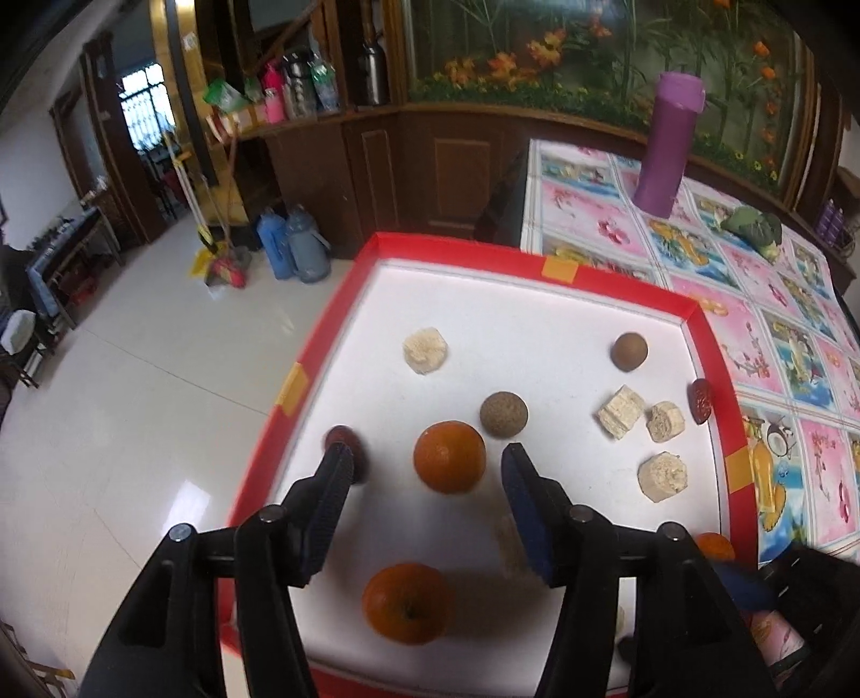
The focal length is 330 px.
The orange measures 3.1 cm across.
The segment joining the orange at (x=449, y=457) and the red-rimmed white tray at (x=538, y=263) has a length of 15.4 cm.
From the viewpoint of this photo, the purple bottle is 26.4 cm away.
